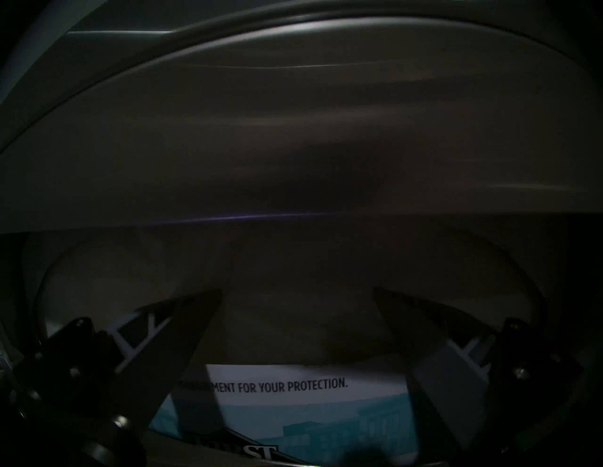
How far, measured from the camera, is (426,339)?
6.9cm

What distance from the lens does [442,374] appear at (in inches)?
2.38

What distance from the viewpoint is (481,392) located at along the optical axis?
4.3cm

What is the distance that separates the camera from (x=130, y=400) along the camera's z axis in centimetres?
5.3

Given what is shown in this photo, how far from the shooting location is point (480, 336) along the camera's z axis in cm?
5.7
